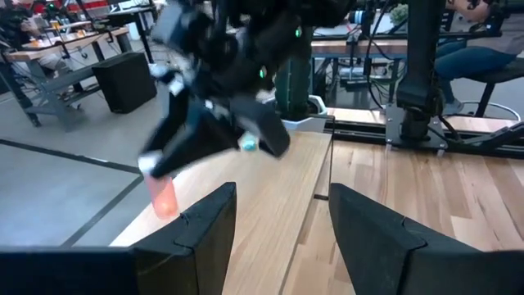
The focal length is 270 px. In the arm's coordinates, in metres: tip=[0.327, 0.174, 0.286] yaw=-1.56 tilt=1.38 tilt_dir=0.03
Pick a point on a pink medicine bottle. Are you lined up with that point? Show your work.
Pink medicine bottle: pixel (164, 195)
Going straight down, the gripper lands: below the picture
Gap right in the picture ≈ -0.118 m
Gap up in the picture ≈ 0.113 m
Picture right, in the arm's axes = (cos(yaw), sin(yaw)) = (cos(-1.56), sin(-1.56)) = (0.011, -1.000)
Picture up, in the arm's axes = (-sin(yaw), cos(yaw)) = (1.000, 0.011)
Move = gap right × picture right + gap up × picture up = -0.118 × (0.011, -1.000) + 0.113 × (1.000, 0.011) = (0.112, 0.119) m
New position = tip + move = (0.327, 0.174) + (0.112, 0.119) = (0.439, 0.293) m
Length of the move = √(0.112² + 0.119²) = 0.163 m
Lined up (within 0.02 m)? 0.163 ≥ 0.02, so no
